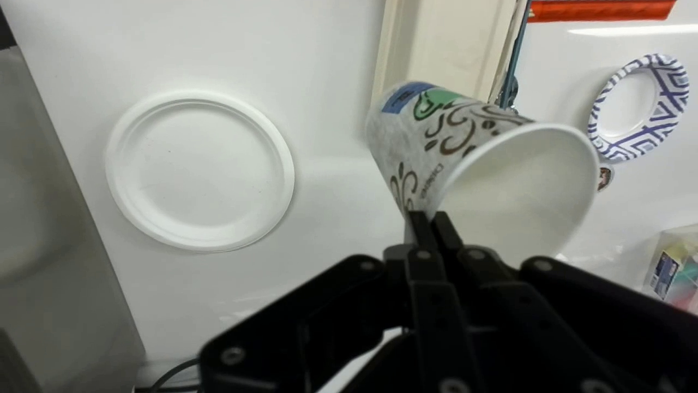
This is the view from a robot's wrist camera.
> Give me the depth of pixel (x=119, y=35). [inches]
17.2 inches.
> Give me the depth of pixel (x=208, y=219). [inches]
21.7 inches.
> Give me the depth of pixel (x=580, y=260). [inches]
28.4 inches.
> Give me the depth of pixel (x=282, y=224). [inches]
22.7 inches.
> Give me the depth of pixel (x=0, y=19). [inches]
15.8 inches.
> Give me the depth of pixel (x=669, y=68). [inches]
20.6 inches.
